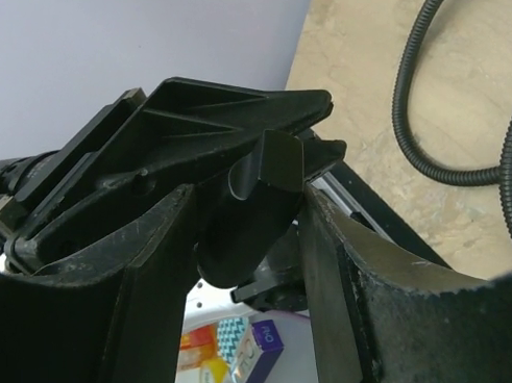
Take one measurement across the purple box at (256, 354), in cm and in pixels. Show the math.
Physical span ≈ 6.0 cm
Opposite edges: (239, 344), (273, 364)
Span in pixels = √((273 - 239)² + (364 - 344)²) = 39 px
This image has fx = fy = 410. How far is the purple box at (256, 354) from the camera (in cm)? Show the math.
Distance = focal length · physical span / span in pixels = 410 · 6.0 / 39 = 63.1 cm
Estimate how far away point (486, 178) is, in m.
0.320
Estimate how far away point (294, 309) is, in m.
0.399
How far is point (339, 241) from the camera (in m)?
0.090
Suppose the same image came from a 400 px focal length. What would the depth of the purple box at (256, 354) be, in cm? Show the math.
Distance = focal length · physical span / span in pixels = 400 · 6.0 / 39 = 61.5 cm
